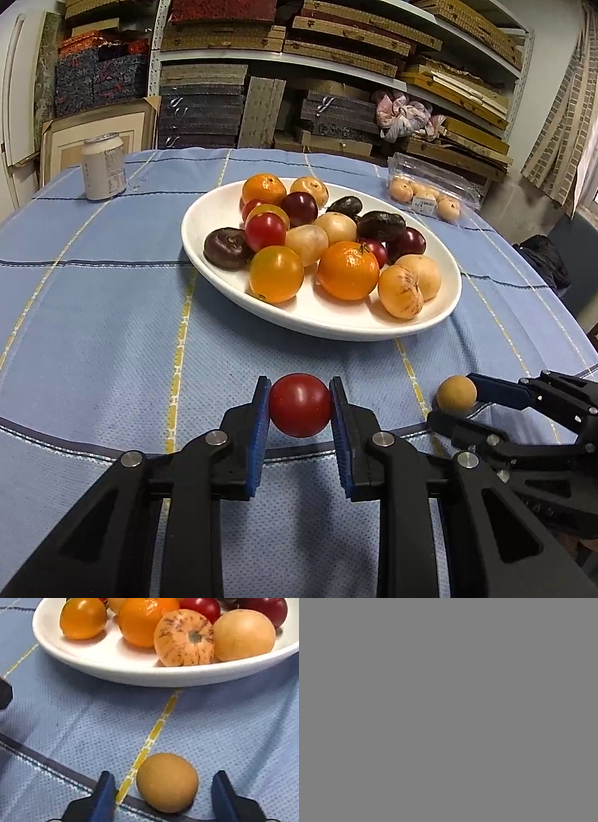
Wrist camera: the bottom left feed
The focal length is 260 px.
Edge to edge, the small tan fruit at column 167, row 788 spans 3 centimeters.
